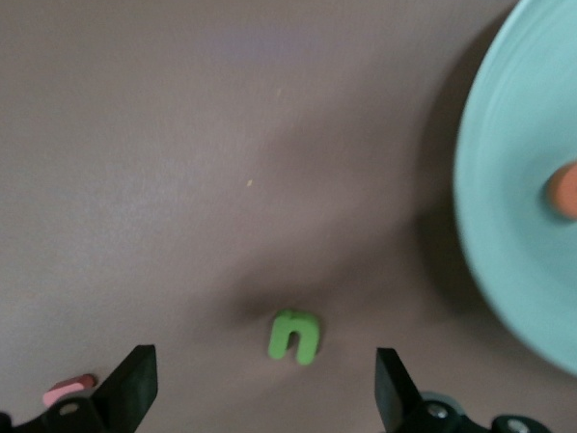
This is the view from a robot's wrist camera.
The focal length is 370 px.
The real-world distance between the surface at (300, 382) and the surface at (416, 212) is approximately 10.7 cm.
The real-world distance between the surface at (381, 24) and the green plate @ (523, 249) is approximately 11.9 cm.
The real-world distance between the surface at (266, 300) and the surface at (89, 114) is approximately 12.5 cm.
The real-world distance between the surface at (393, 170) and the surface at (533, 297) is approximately 8.5 cm.
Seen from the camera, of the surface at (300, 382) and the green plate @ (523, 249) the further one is the surface at (300, 382).
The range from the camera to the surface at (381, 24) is 16.3 cm.
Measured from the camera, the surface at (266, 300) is 18.9 cm away.
